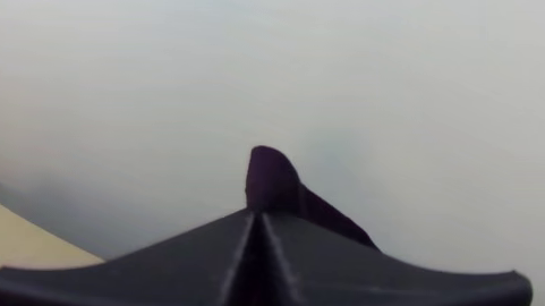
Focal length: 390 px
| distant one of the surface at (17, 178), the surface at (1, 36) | the surface at (17, 178) |
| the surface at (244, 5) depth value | 491 millimeters |
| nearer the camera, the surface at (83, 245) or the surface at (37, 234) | the surface at (37, 234) |
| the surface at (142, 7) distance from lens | 529 millimeters |
